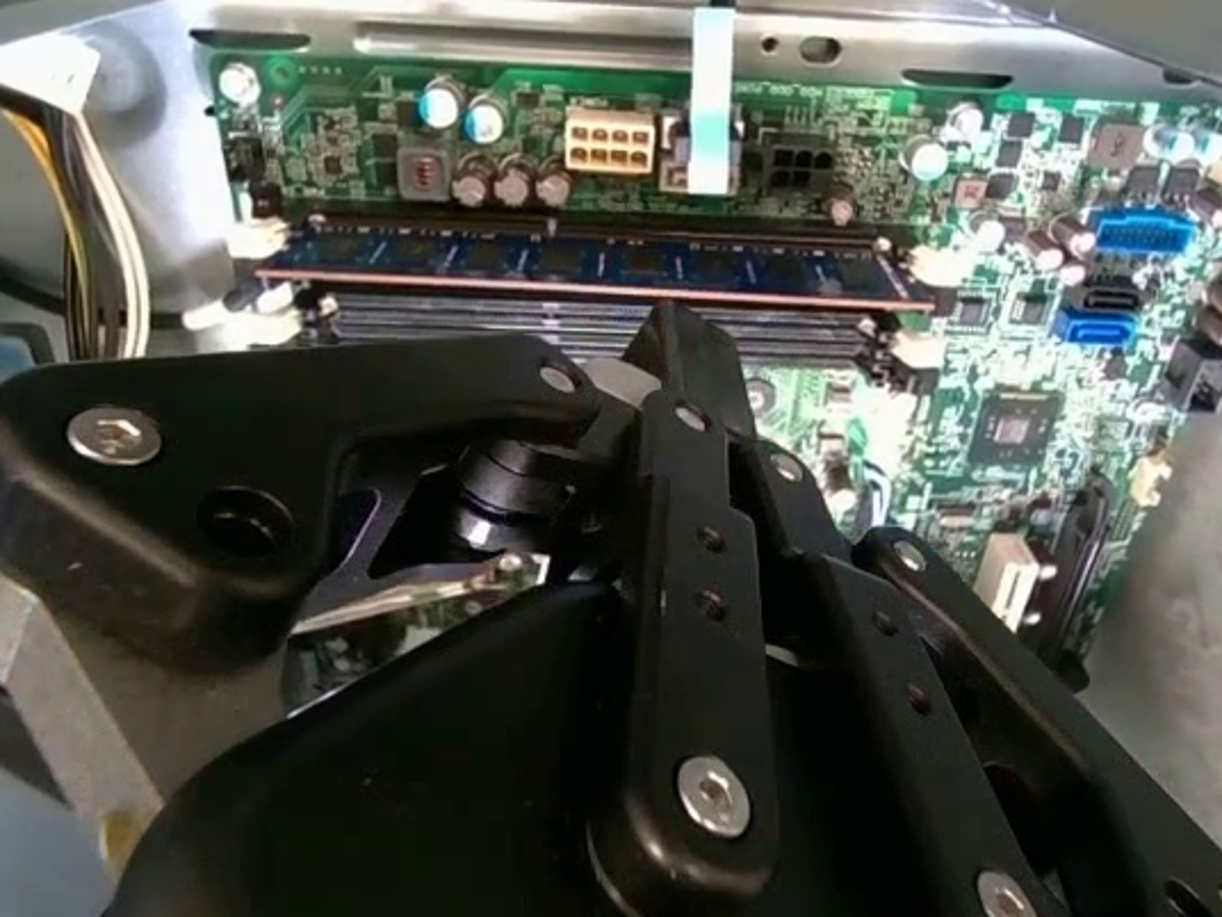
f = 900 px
| the white power connector longest dimension | 1.9 centimeters |
| the white power connector est. width | 1.3 centimeters |
| the white power connector camera depth | 18.9 centimeters |
